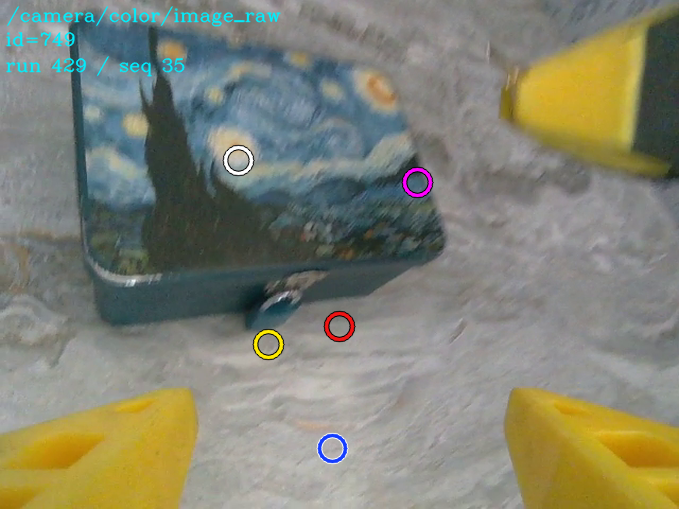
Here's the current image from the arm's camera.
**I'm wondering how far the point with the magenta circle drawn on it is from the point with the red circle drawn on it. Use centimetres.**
approx. 10 cm

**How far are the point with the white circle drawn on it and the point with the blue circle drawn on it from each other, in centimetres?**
approx. 16 cm

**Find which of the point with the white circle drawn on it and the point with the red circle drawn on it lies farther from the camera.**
the point with the red circle drawn on it

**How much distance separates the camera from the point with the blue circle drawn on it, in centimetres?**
approx. 23 cm

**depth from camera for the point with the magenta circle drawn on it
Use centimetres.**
approx. 24 cm

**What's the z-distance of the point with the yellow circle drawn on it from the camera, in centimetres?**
approx. 24 cm

